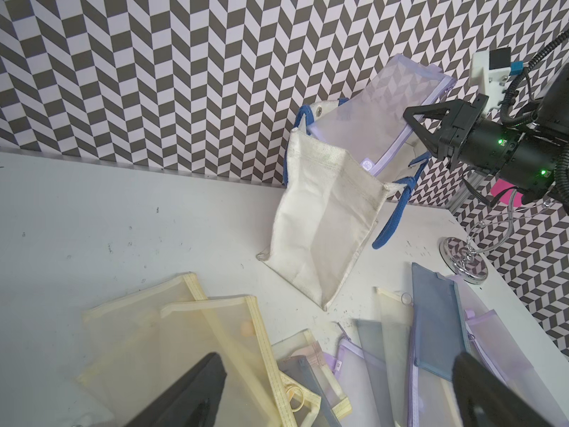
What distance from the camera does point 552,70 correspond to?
0.51 meters

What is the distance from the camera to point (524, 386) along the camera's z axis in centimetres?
35.9

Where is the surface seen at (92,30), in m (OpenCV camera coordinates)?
(-0.278, -0.253, 0.421)

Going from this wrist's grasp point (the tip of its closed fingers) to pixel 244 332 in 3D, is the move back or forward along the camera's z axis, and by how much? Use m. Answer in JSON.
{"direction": "forward", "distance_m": 0.251}

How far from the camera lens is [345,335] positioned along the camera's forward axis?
1.243 ft

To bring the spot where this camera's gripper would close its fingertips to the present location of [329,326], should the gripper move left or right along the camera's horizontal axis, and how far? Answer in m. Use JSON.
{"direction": "right", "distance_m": 0.062}

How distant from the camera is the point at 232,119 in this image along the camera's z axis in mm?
526

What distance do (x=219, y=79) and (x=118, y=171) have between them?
0.837 ft

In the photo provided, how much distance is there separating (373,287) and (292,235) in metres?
0.21

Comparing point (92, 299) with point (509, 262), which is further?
point (509, 262)

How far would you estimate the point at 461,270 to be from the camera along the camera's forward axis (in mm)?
553

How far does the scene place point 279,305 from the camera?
1.304 feet

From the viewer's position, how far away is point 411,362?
353 mm

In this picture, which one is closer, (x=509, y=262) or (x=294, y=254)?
(x=294, y=254)

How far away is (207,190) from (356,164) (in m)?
0.35

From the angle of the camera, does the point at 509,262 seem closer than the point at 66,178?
No

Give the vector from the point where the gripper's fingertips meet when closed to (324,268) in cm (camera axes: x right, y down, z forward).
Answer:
(5.4, 3.2, 29.5)

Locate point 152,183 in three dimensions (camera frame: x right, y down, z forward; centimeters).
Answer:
(-25.0, -5.2, 51.8)

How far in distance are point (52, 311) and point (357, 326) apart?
0.41 meters

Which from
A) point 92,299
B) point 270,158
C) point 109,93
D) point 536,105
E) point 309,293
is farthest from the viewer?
point 270,158

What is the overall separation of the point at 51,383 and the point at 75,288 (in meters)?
0.11

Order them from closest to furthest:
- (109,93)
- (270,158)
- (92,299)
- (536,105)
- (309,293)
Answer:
(536,105)
(92,299)
(309,293)
(109,93)
(270,158)

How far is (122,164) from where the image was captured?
1.810 feet

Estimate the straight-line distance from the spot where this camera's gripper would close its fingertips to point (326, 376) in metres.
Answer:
0.28

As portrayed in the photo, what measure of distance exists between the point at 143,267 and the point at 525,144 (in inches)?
21.49

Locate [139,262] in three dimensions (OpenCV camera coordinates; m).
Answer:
(-0.213, 0.071, 0.397)

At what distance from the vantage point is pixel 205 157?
1.868 feet
